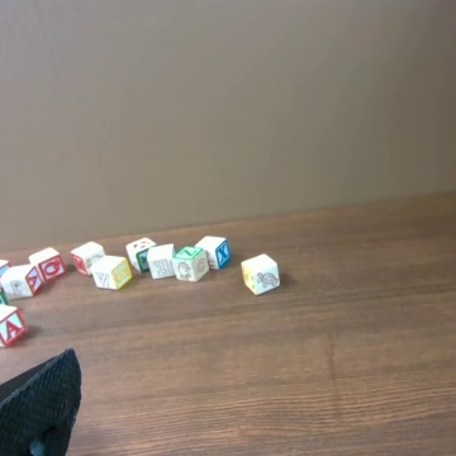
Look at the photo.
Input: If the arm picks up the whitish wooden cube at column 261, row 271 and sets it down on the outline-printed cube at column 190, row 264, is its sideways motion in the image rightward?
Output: No
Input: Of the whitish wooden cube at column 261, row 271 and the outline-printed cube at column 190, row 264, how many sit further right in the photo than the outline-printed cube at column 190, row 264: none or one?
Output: One
